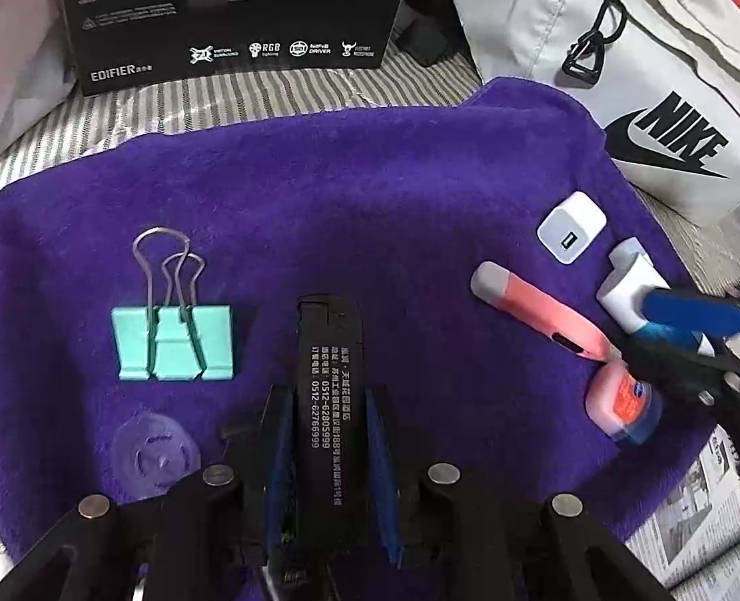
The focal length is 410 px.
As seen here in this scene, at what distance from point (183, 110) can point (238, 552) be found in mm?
227

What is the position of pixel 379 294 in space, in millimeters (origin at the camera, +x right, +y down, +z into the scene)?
(4, -2, 169)

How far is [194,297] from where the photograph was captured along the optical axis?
0.15 m

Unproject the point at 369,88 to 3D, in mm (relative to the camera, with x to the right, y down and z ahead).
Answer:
(2, -143, 250)

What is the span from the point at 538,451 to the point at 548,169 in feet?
0.56

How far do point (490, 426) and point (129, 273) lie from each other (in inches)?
6.17

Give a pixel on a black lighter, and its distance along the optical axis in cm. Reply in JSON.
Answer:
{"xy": [328, 363], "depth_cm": 12.1}

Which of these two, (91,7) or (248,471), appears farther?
(91,7)

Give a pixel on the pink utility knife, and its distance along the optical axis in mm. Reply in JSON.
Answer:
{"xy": [540, 313], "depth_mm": 173}

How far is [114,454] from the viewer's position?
0.367ft

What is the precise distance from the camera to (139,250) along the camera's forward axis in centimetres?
14.5

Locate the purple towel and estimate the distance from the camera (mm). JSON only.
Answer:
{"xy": [335, 190], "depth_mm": 185}

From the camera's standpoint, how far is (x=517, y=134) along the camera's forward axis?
0.22m

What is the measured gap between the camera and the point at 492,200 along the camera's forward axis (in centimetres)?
21.4

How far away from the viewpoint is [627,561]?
0.05m

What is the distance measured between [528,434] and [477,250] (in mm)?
90

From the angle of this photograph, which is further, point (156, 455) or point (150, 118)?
point (150, 118)

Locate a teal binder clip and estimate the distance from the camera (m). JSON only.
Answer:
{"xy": [172, 340], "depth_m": 0.124}

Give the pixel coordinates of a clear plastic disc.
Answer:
(155, 456)

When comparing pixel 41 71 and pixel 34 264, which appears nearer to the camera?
pixel 34 264

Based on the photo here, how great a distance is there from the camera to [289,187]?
174 mm

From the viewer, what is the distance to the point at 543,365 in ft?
0.57
